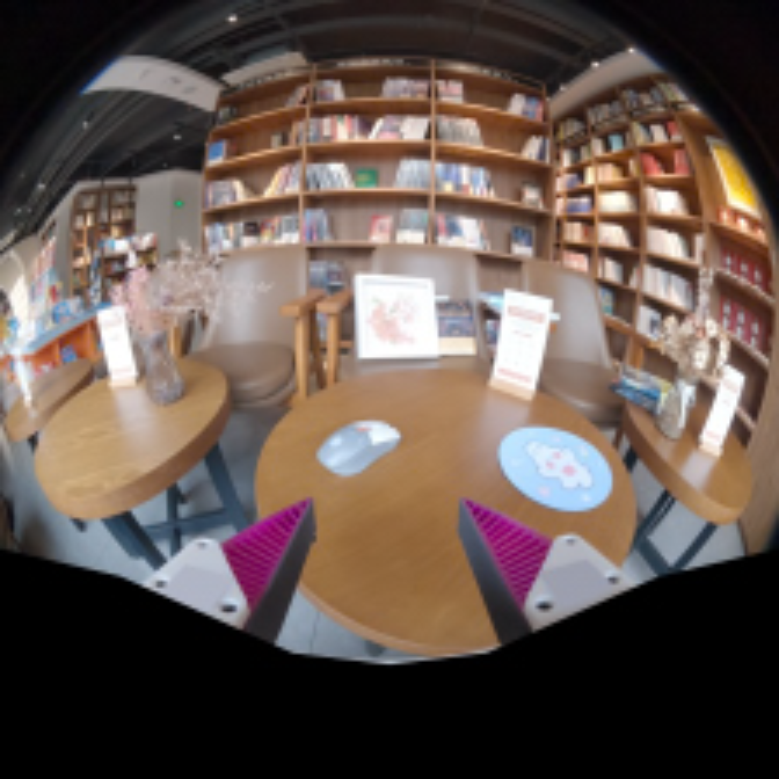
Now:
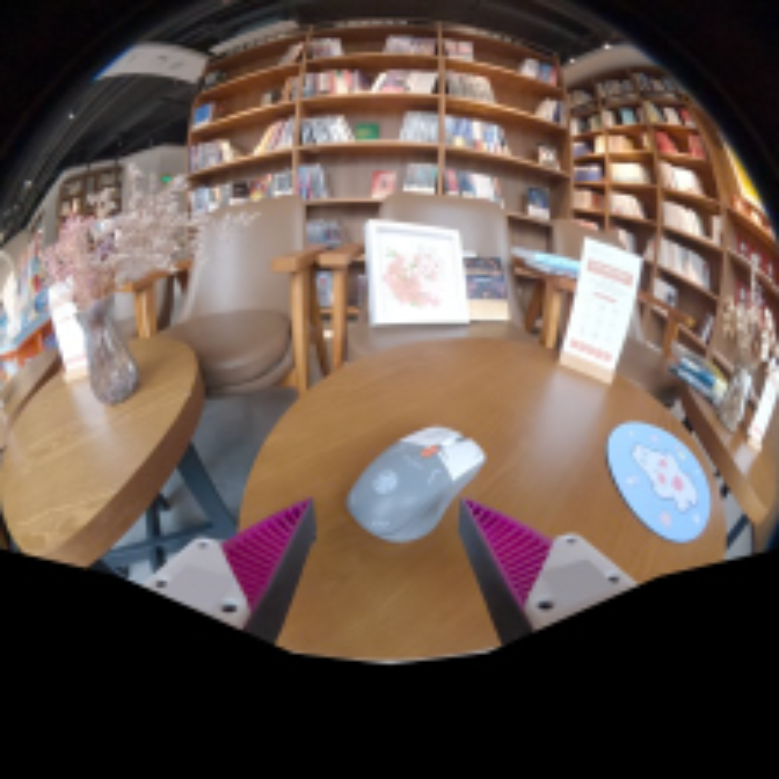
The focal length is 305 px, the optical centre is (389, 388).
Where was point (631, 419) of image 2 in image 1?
[537, 425]
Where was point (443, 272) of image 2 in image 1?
[418, 315]
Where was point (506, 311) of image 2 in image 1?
[472, 346]
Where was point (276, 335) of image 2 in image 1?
[282, 364]
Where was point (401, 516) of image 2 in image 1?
[343, 461]
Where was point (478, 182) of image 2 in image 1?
[465, 225]
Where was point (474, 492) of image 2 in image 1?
[392, 458]
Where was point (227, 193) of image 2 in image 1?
[240, 231]
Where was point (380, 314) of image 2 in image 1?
[365, 351]
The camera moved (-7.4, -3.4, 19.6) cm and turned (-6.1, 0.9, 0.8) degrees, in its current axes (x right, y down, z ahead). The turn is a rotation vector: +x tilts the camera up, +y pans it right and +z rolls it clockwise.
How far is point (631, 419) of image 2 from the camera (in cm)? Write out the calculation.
In image 1: (537, 425)
Lens distortion: too large to triangulate
Depth by eye ≈ 32.8 cm
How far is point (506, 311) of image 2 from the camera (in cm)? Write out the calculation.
In image 1: (472, 346)
Lens distortion: too large to triangulate
Depth by eye ≈ 86.7 cm
